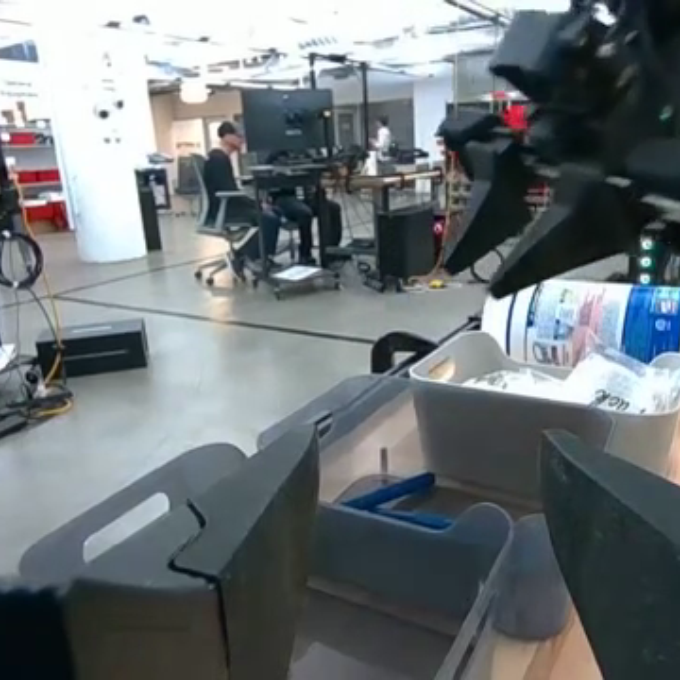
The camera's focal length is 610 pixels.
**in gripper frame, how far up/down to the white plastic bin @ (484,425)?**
Down 11.5 cm.

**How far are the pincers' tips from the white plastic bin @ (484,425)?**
26.6 cm.

